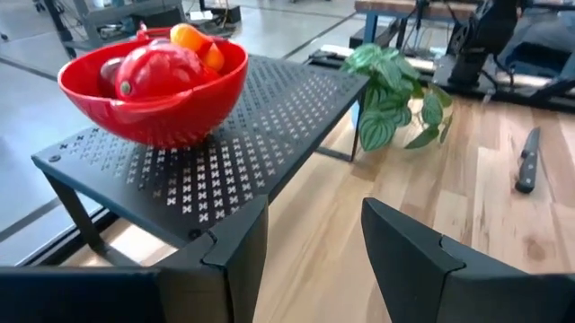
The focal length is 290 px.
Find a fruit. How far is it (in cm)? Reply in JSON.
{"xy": [163, 70], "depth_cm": 20.3}
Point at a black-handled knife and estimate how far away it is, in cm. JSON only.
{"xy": [527, 170], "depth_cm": 42.9}
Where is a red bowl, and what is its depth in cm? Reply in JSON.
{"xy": [166, 122], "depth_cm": 20.7}
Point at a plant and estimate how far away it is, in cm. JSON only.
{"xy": [393, 86], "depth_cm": 42.9}
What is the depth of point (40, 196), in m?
1.610
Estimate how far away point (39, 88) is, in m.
2.782
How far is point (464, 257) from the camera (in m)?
0.063
